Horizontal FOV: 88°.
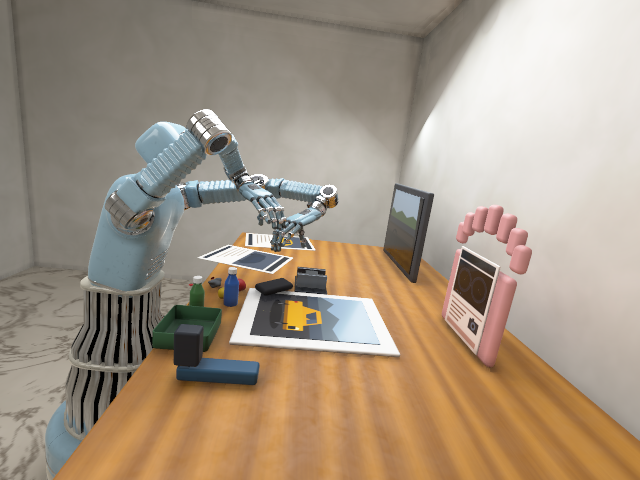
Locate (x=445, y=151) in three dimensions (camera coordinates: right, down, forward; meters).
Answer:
(0.811, -0.572, 2.131)

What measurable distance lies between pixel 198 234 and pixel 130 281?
2078 mm

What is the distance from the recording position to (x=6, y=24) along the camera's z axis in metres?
2.523

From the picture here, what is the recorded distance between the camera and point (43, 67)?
2.661 metres

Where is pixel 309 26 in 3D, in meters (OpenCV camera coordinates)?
(-0.086, -1.747, 2.698)

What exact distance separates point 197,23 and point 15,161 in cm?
188.6

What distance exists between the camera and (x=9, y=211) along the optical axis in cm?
272.3

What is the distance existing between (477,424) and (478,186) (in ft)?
4.211

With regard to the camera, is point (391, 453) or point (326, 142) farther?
point (326, 142)

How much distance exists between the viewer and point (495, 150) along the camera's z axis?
1.584 meters

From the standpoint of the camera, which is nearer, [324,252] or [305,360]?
[305,360]

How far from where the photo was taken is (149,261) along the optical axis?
108.3 centimetres

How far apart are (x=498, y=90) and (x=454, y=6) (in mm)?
1003

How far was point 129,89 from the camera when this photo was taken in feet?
8.977

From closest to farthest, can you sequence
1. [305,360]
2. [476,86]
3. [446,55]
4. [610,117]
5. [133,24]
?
[305,360] < [610,117] < [476,86] < [446,55] < [133,24]

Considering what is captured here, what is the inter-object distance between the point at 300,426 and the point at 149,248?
73.2 centimetres

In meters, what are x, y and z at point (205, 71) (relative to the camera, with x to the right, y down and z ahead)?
(-0.950, -1.398, 2.736)

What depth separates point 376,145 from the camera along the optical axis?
9.715ft

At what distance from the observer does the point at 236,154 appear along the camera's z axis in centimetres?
104.0

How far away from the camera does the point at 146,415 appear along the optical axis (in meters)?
0.634

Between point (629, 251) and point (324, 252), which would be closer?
point (629, 251)

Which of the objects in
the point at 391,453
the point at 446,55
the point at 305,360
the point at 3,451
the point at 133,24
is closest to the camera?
the point at 391,453

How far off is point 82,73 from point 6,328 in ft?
6.594
